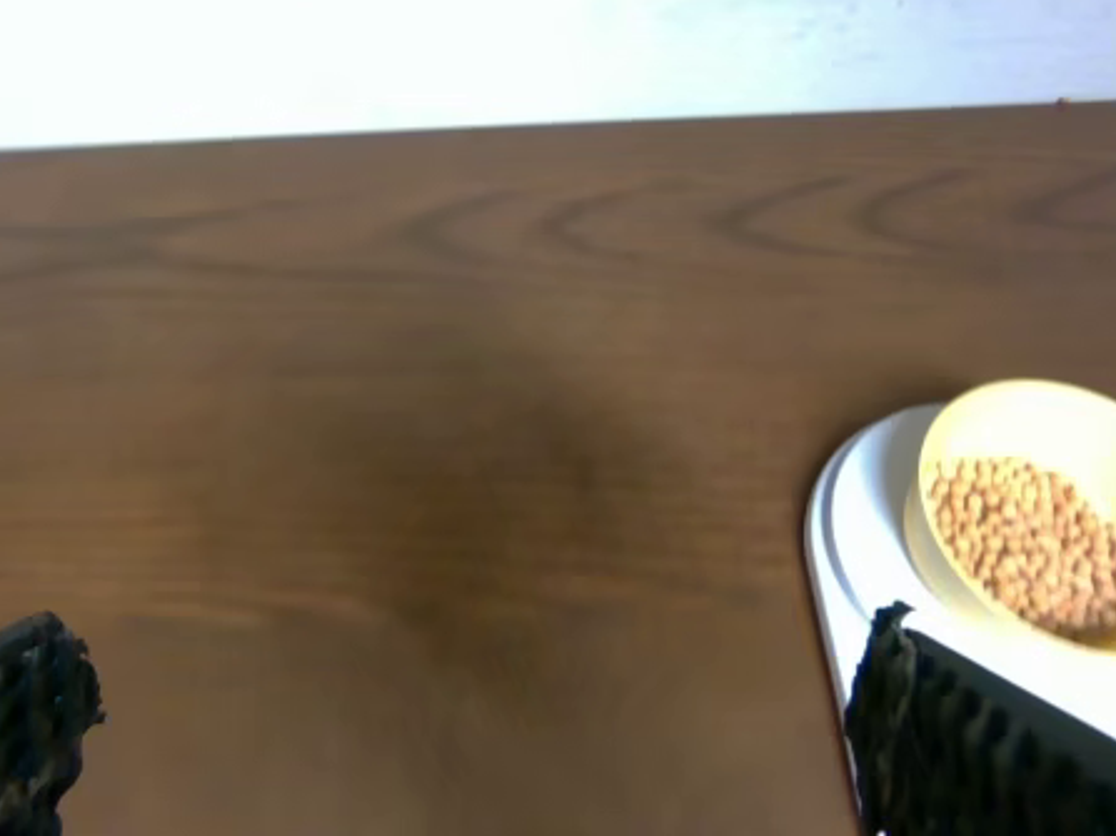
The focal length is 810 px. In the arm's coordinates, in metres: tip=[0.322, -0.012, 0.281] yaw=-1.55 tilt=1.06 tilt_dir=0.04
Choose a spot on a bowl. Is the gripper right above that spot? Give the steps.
Bowl: at (1047, 422)
Spot straight below the gripper: below the picture
Error right in the picture ≈ 0.242 m
Error up in the picture ≈ 0.163 m
Picture right, in the arm's axes = (cos(yaw), sin(yaw)) = (cos(-1.55), sin(-1.55)) = (0.021, -1.000)
Picture up, in the arm's axes = (-sin(yaw), cos(yaw)) = (1.000, 0.021)
Move = error right × picture right + error up × picture up = 0.242 × (0.021, -1.000) + 0.163 × (1.000, 0.021) = (0.168, -0.239) m
Target = tip + move = (0.322, -0.012) + (0.168, -0.239) = (0.490, -0.251) m
Distance to move = √(0.168² + (-0.239)²) = 0.292 m
Lined up (within 0.02 m)? 0.292 ≥ 0.02, so no
